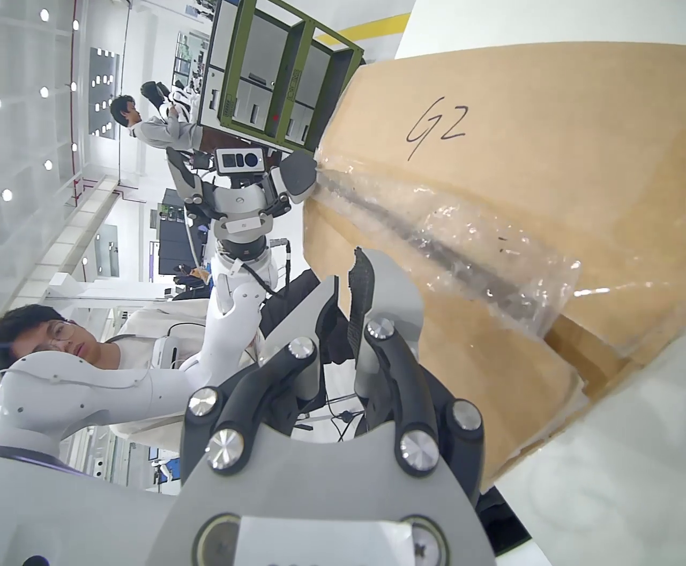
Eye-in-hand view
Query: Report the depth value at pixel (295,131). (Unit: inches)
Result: ~71.1in
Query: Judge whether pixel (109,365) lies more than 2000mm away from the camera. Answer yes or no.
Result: No
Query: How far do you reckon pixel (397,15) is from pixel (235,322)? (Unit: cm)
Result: ~169.9cm
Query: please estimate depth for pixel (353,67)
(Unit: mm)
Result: ~1353mm
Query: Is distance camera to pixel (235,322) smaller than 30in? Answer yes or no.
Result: Yes
